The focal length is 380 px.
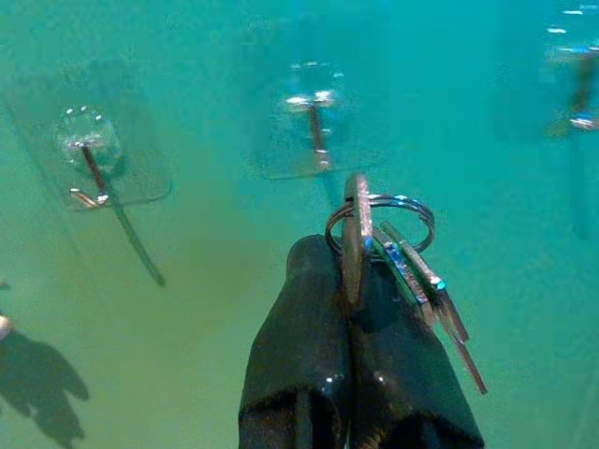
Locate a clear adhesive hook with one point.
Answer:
(314, 126)

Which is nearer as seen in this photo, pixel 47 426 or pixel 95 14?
pixel 95 14

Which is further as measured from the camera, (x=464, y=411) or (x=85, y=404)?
(x=85, y=404)

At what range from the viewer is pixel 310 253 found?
87 millimetres

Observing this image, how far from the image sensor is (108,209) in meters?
0.16

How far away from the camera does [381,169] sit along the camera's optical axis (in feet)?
0.48

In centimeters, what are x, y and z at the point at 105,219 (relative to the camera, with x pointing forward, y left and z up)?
(15.8, 8.4, 0.2)

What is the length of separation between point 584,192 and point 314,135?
0.11 meters

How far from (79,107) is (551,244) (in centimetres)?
19.3

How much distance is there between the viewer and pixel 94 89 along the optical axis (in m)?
0.14

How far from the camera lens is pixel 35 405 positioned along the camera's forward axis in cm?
21.6

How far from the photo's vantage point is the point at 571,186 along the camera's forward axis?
146 millimetres

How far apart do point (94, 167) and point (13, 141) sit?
0.03 metres

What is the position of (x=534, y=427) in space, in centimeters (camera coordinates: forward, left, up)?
(20.4, -12.4, -11.0)

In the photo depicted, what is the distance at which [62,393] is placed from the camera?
0.21 m

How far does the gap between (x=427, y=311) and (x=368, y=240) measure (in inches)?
0.69

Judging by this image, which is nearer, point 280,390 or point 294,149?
point 280,390

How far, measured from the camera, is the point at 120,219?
15.8 centimetres
